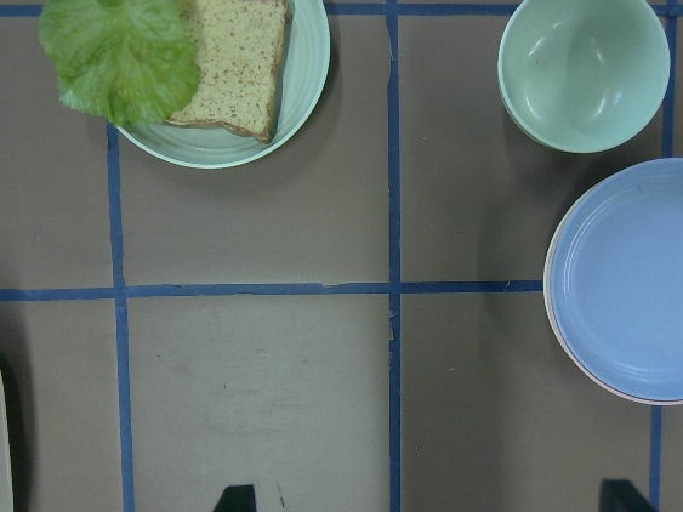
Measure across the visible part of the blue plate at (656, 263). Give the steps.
Physical span ≈ 20.4 cm
Edge pixels: (654, 160), (654, 403)
Span in pixels = 403 − 160 = 243 px
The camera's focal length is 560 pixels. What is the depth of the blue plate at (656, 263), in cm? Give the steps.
Depth = focal length × physical span / span in pixels = 560 × 20.4 / 243 = 47.0 cm
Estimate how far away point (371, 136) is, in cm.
49.3
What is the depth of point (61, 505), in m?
0.51
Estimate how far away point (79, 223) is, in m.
0.49
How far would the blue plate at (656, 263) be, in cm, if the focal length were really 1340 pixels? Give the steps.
Depth = focal length × physical span / span in pixels = 1340 × 20.4 / 243 = 112.5 cm
